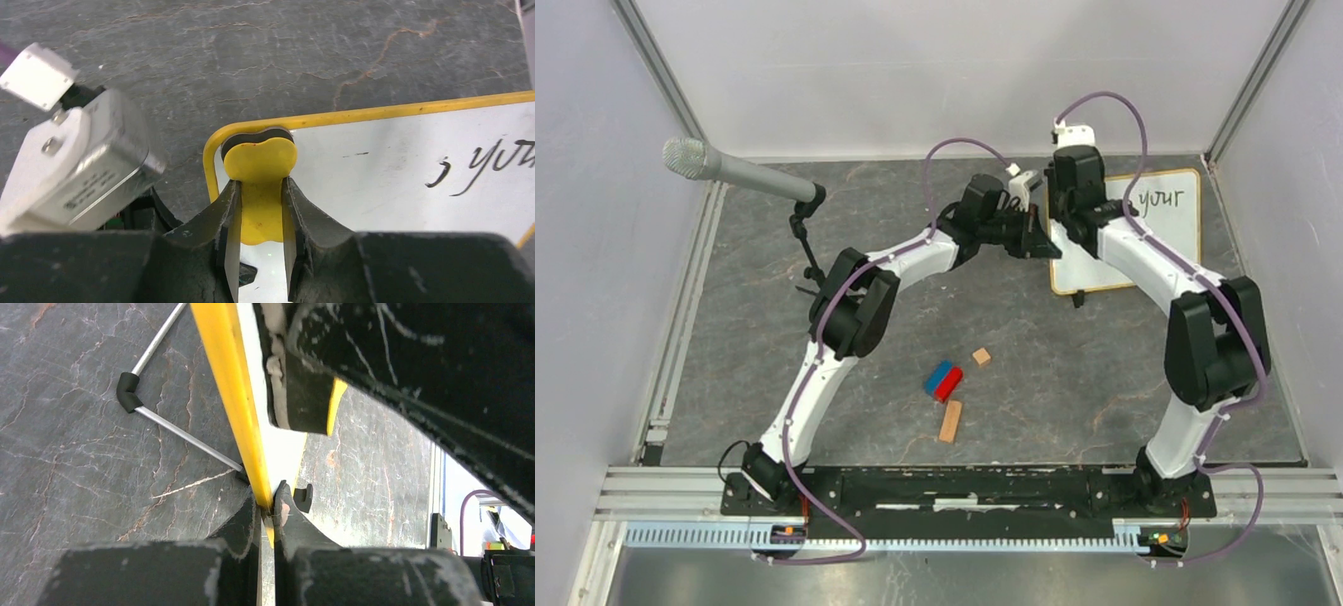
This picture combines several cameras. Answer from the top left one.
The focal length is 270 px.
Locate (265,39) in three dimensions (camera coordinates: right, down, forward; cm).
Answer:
(0.0, -13.6, 32.7)

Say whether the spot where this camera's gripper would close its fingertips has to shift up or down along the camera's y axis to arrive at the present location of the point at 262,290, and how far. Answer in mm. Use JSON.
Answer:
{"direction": "down", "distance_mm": 97}

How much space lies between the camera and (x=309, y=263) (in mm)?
65

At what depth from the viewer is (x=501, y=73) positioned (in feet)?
1.173

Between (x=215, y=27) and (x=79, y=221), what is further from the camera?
(x=215, y=27)

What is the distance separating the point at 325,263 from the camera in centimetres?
4.9

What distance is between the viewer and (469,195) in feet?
0.700

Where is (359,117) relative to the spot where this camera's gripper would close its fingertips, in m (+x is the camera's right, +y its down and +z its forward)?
(0.058, -0.038, 0.016)

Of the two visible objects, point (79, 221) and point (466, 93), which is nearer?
point (79, 221)

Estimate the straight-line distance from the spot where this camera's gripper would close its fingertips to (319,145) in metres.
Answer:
0.047

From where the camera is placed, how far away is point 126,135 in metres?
0.095

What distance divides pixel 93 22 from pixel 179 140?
0.169m

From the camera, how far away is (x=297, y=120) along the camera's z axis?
0.530 feet

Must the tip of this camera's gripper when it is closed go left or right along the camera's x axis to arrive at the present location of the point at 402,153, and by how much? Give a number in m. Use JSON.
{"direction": "right", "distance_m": 0.093}

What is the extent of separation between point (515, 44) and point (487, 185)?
28.5cm

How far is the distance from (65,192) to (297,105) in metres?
0.258

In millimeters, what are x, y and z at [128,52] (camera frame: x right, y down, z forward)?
(-155, -113, 306)

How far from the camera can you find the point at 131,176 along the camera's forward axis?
0.336 ft

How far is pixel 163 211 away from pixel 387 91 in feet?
0.967

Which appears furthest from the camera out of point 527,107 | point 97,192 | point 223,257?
point 527,107

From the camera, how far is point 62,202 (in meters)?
0.096

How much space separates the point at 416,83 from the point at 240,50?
0.223 meters

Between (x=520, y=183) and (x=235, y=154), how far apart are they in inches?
9.19

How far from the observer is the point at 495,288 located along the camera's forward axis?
0.031 meters

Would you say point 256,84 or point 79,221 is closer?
point 79,221

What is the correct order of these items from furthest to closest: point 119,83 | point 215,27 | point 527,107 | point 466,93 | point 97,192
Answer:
point 466,93 > point 215,27 > point 119,83 > point 527,107 > point 97,192

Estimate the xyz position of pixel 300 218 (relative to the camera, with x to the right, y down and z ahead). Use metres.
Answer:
(0.011, 0.022, 0.091)
